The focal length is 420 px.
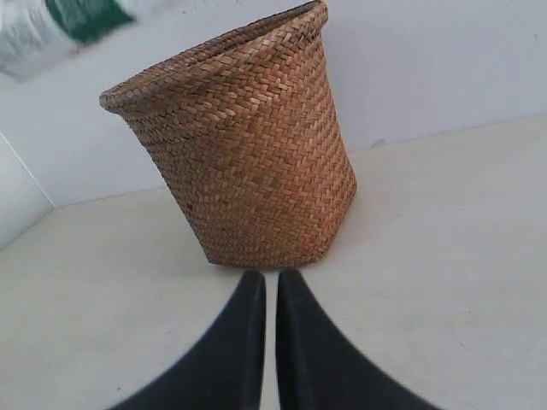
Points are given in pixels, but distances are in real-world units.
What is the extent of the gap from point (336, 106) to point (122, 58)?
0.381 metres

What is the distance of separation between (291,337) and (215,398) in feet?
0.079

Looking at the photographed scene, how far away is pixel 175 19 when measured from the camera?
0.647 metres

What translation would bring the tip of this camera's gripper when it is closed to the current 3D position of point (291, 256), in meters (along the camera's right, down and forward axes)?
(0.021, 0.041, 0.322)

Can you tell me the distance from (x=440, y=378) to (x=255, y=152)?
232mm

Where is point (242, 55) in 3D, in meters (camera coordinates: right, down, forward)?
(-0.025, -0.108, 0.348)

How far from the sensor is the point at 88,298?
58.7 centimetres

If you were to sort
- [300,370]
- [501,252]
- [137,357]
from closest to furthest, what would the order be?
[300,370], [501,252], [137,357]

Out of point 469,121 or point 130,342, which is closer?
point 130,342

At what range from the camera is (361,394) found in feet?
0.207

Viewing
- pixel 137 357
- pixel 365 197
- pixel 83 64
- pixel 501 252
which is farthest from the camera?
pixel 83 64

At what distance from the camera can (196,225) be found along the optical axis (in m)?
0.479

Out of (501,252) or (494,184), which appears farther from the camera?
(494,184)

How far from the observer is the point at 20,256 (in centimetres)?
86.3

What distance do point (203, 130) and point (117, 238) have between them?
17.07 inches

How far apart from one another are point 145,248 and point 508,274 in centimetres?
50.2

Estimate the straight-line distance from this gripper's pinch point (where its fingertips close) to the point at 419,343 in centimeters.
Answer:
23.9

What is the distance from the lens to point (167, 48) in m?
0.682

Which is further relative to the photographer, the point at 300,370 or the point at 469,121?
the point at 469,121

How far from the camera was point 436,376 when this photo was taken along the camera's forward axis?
0.288 meters

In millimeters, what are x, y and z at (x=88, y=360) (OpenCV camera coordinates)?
(-201, 189, 465)

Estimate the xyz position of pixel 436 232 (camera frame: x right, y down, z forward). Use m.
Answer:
(0.161, 0.045, 0.415)

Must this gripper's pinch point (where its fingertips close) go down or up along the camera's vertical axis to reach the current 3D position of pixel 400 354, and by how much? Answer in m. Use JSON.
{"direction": "down", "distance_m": 0.092}

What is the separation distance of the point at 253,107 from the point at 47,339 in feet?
1.347

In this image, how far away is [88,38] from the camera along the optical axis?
2.397 feet

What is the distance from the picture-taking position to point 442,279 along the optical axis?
0.359 meters

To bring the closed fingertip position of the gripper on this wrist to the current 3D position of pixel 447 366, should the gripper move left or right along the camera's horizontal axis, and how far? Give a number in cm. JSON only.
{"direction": "right", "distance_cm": 12.1}
